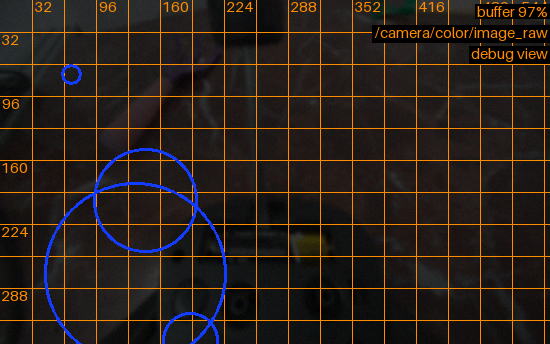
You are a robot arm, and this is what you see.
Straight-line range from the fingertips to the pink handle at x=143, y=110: 21 cm.
